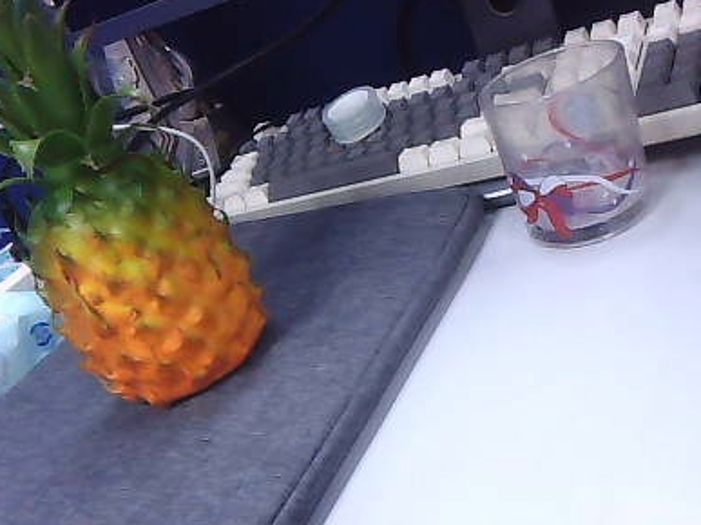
extra camera distance point (232, 230) compared to point (359, 442) ... 25.9 centimeters
Distance (point (553, 78), point (403, 64)) ... 25.2 centimeters
camera-to-point (403, 64) distance ... 72.6 centimeters
point (658, 391) distance from viewpoint ... 33.3 centimeters
camera range to point (553, 78) ... 49.3 centimeters
direct distance point (359, 442)–point (596, 78) ... 22.3 centimeters
